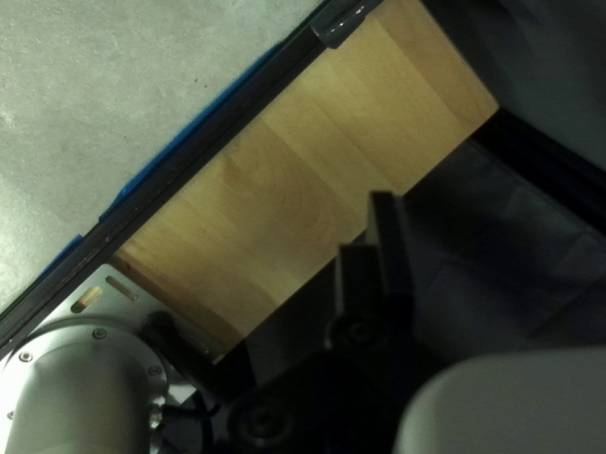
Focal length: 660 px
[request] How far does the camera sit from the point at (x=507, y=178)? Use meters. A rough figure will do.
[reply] About 0.75 meters.
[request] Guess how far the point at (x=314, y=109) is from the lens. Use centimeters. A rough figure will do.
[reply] Somewhere near 48 centimeters.
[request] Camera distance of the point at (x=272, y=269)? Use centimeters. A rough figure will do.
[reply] It's about 53 centimeters away.
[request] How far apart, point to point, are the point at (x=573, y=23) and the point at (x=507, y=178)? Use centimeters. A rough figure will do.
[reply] Straight line: 28 centimeters.
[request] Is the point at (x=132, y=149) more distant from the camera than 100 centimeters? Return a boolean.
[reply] false
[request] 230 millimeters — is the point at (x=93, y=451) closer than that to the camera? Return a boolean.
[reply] false
